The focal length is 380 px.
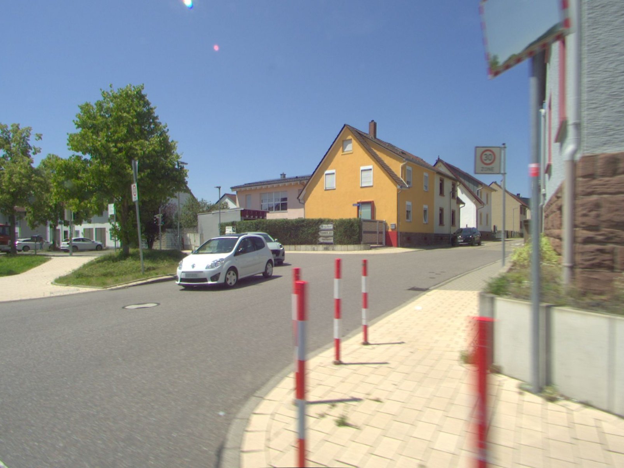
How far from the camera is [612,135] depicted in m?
3.88

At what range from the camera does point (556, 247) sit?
6.53 m

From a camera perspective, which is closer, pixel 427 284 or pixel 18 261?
pixel 427 284

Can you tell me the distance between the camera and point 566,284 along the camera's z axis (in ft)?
14.5

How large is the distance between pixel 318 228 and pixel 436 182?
1466cm

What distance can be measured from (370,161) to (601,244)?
27.3 metres

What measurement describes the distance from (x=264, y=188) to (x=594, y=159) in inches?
1513

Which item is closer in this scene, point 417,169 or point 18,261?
point 18,261

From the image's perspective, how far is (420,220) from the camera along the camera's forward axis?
3308 cm

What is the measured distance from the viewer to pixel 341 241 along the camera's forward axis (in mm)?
26674

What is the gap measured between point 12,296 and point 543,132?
13669 millimetres

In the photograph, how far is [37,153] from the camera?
27648 millimetres

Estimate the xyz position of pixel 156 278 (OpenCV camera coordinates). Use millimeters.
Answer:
(-5333, 1473, 12998)

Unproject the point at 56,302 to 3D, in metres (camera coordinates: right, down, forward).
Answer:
(-6.32, 1.63, 9.33)

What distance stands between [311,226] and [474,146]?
19.9 meters

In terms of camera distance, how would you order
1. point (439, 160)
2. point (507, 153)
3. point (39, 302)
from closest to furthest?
point (507, 153)
point (39, 302)
point (439, 160)

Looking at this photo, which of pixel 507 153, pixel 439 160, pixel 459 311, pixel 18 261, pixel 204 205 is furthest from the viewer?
pixel 439 160

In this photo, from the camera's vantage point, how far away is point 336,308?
7.52 metres

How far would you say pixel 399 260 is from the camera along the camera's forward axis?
60.8 ft

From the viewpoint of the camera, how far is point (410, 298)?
8.51m

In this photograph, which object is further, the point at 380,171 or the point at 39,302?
the point at 380,171

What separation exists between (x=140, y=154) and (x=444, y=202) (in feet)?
98.1

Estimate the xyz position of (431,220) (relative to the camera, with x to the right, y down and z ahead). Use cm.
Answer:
(1087, -116, 3513)
